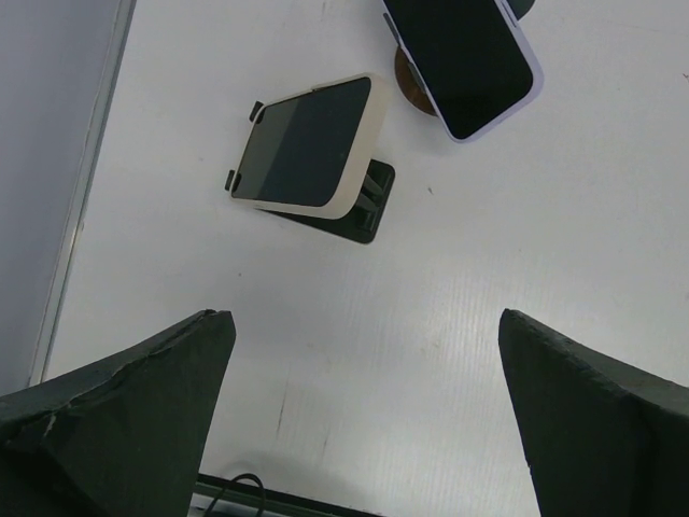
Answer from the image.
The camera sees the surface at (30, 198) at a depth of 418 mm.
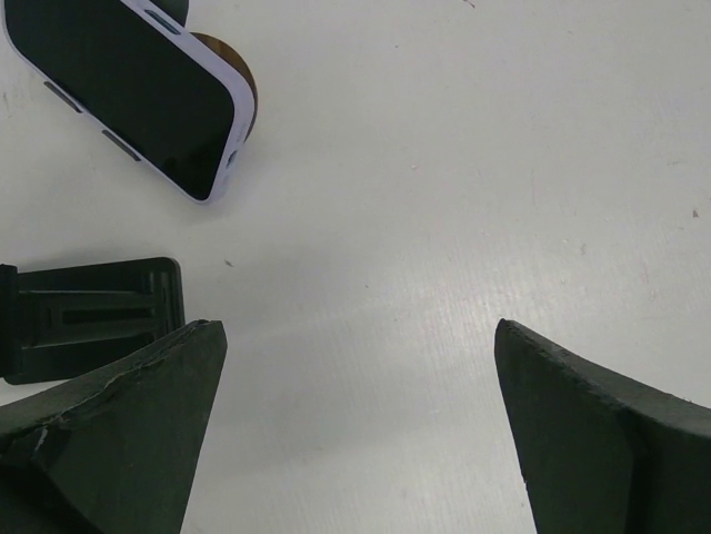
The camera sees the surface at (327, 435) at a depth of 301 mm.
